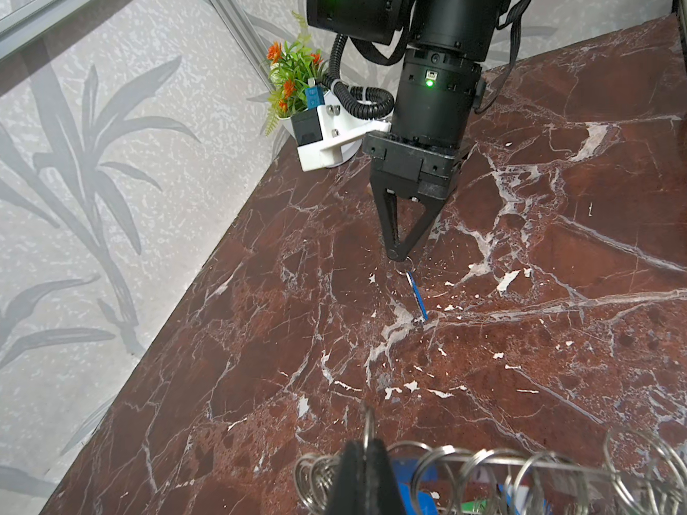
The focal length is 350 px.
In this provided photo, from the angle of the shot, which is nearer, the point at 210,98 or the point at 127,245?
the point at 127,245

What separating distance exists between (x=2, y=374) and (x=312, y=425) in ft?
1.516

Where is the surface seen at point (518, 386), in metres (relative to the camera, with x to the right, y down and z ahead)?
(0.142, 0.098, 0.271)

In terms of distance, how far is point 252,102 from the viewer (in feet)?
2.691

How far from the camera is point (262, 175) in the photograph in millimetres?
841

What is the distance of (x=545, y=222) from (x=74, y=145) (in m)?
0.679

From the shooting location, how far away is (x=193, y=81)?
71.6cm

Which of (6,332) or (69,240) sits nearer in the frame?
(6,332)

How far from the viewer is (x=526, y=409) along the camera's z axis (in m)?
0.259

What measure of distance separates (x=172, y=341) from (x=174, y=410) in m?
0.132

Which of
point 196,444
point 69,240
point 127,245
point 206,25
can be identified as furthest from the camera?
point 206,25

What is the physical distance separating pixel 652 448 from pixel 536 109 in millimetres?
394

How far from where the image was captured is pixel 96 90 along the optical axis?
1.949 feet

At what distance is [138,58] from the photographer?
0.640 meters

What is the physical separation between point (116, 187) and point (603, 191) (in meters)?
0.702

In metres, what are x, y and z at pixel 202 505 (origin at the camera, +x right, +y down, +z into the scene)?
(-0.144, 0.240, 0.364)

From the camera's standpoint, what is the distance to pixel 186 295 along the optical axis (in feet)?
2.115

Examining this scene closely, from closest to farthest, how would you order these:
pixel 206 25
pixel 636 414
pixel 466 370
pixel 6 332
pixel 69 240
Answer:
1. pixel 636 414
2. pixel 466 370
3. pixel 6 332
4. pixel 69 240
5. pixel 206 25

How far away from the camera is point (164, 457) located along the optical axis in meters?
0.434

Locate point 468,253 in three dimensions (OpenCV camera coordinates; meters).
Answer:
(0.139, -0.004, 0.374)

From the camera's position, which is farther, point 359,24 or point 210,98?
point 210,98

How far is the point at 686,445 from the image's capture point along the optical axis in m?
0.201

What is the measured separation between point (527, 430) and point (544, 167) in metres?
0.275
